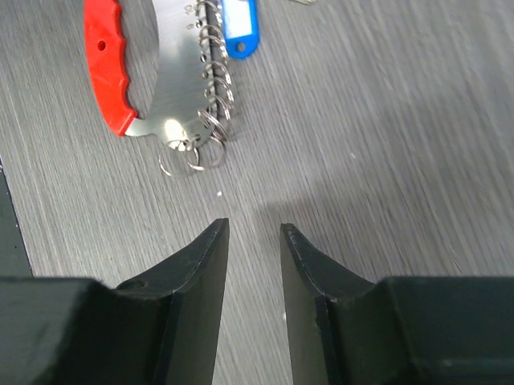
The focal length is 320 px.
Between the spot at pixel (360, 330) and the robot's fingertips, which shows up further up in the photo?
the robot's fingertips
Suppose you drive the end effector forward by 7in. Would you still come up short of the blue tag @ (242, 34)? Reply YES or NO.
NO
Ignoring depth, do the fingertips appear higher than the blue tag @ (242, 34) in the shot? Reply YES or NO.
NO
